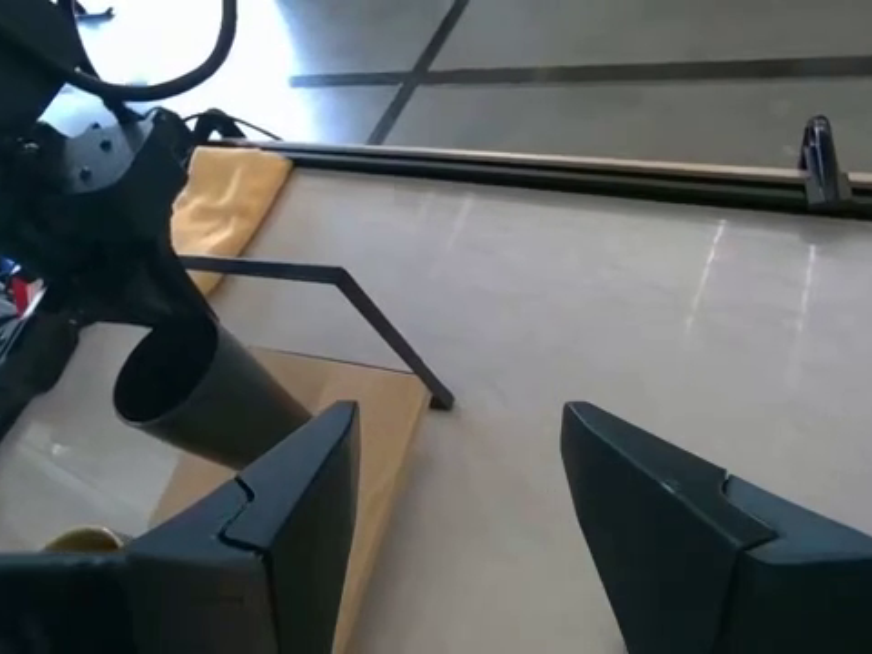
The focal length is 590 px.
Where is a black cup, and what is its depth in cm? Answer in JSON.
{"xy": [198, 396], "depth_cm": 32.3}
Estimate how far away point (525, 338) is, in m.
0.47
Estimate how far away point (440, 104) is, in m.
2.16
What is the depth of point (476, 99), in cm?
210.0
